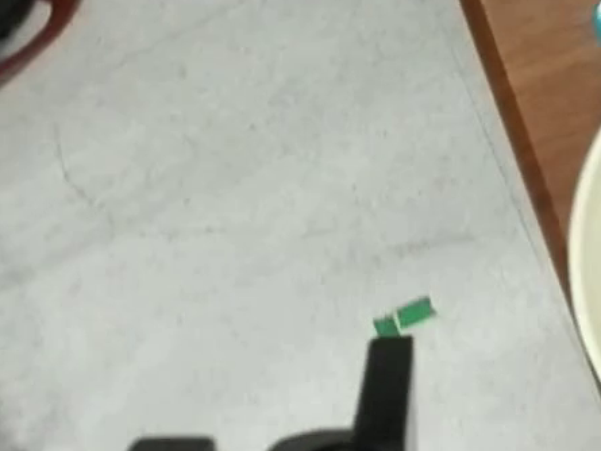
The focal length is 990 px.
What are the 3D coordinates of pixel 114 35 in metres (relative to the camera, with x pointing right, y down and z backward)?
(-0.199, -0.208, -1.157)

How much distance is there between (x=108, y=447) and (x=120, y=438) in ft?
0.065

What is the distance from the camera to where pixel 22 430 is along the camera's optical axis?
1231mm

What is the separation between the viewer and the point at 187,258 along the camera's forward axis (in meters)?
1.135

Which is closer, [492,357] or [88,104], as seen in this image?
[492,357]

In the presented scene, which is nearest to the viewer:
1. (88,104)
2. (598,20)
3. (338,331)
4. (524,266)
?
(598,20)

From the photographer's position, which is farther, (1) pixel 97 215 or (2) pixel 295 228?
(1) pixel 97 215

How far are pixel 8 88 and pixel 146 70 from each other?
17.5cm

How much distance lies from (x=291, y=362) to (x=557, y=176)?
0.831m

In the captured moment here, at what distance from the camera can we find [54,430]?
1.216m

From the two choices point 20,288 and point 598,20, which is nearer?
point 598,20

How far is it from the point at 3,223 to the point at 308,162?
0.382 m

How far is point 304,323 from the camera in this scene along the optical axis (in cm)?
108.6

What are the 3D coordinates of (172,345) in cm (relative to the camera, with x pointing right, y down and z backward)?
(-14.0, 13.5, -115.0)

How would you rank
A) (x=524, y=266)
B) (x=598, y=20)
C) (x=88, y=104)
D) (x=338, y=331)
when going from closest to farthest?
(x=598, y=20)
(x=524, y=266)
(x=338, y=331)
(x=88, y=104)

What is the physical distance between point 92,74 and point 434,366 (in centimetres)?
50.1

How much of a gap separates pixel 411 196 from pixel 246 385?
28.5 cm

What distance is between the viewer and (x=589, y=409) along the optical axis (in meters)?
0.971

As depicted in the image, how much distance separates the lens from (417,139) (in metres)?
1.025

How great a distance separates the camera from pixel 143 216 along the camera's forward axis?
3.779 ft

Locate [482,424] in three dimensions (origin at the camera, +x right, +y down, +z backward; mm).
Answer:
(190, 209, -1015)

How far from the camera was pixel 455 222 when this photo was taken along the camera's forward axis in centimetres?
101.4

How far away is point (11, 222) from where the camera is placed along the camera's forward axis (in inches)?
47.94
